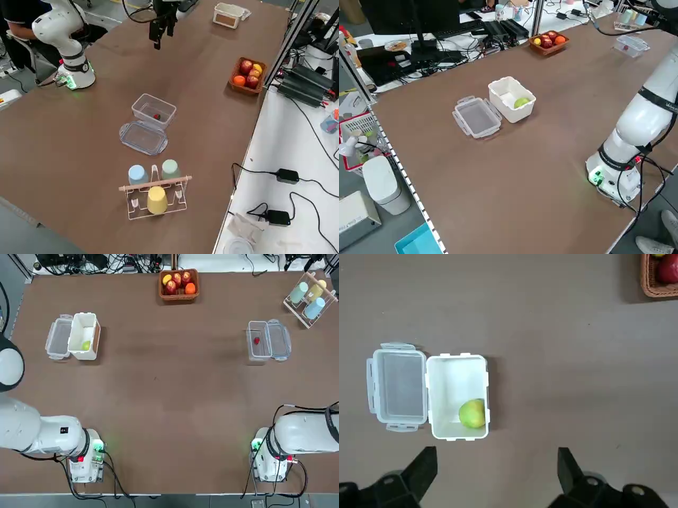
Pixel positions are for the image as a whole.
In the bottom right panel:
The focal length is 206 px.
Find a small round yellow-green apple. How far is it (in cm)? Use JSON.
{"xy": [472, 413], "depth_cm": 56.7}
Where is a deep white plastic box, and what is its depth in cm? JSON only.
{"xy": [456, 397], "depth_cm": 62.8}
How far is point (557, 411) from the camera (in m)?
0.633
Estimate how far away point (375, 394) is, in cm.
60.1
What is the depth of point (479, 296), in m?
0.583
